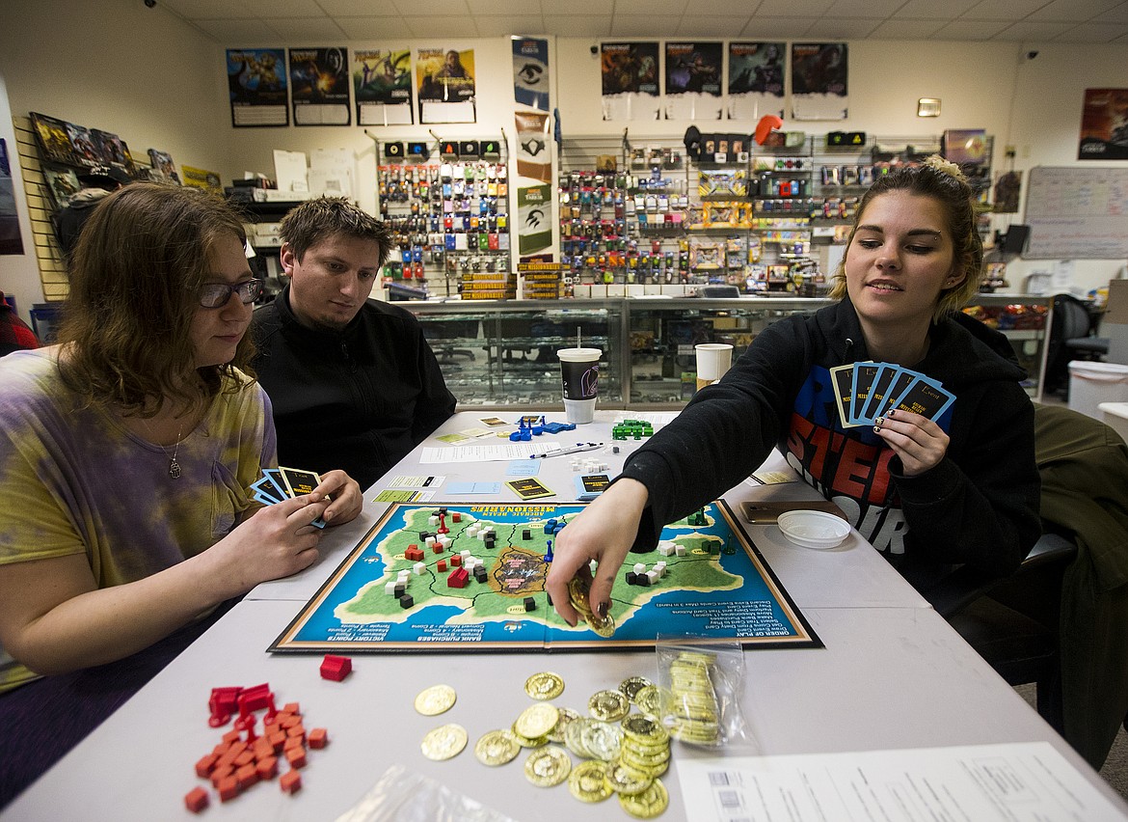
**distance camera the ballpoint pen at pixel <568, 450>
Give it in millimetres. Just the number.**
1305

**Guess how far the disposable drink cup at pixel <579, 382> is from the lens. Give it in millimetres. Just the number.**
1491

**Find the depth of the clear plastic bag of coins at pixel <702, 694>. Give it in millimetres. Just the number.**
627

